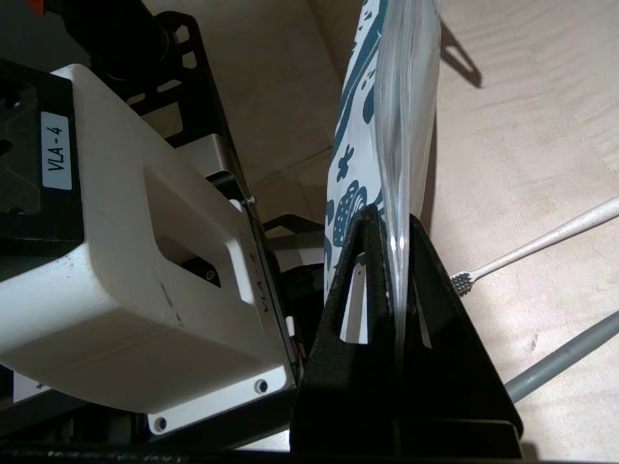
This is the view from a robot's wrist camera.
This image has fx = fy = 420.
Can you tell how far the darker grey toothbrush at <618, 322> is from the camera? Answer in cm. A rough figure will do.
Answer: 21 centimeters
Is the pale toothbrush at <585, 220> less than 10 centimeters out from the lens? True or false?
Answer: False
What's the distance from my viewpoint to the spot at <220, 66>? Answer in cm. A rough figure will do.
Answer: 149 centimeters
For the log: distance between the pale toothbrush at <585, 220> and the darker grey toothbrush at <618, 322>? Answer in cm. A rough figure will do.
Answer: 6 centimeters
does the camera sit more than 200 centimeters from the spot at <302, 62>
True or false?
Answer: False
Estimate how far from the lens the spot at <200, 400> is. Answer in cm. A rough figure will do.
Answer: 37 centimeters
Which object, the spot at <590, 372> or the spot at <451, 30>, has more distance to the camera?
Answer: The spot at <451, 30>
